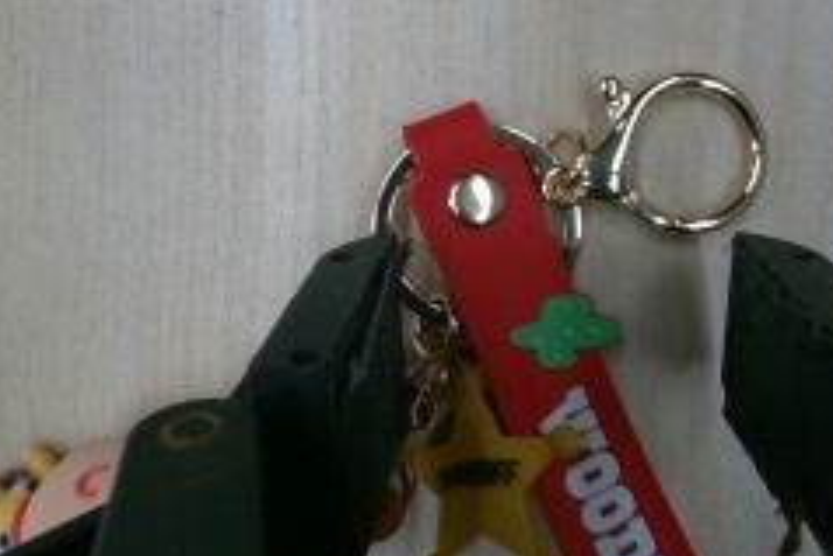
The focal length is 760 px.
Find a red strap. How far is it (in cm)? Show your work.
Pixel: (617, 533)
Edges: (506, 419), (608, 374)
Span in the image = √((608 − 506)² + (419 − 374)²) = 111 px
Physical span ≈ 1.6 cm
Depth = focal length × physical span ÷ span in the image = 760 × 1.6 ÷ 111 = 11.0 cm
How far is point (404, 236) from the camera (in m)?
0.11
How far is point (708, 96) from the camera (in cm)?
11.2
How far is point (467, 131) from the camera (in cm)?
10.4
